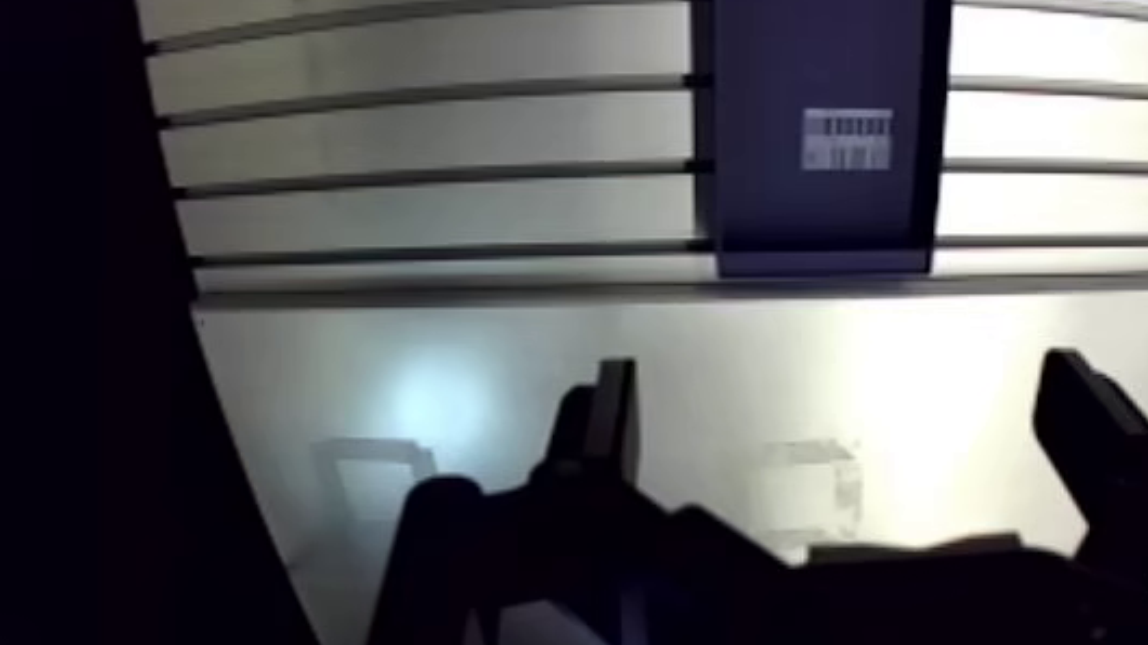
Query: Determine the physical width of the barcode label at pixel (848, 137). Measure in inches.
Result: 1.4 in
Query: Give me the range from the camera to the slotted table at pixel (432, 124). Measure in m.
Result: 0.461 m
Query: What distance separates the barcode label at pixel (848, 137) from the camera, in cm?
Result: 45.9 cm
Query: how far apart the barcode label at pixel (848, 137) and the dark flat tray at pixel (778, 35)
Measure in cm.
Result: 7.1 cm
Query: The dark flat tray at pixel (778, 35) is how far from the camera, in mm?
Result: 434 mm
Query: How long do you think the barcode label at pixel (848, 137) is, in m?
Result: 0.051 m
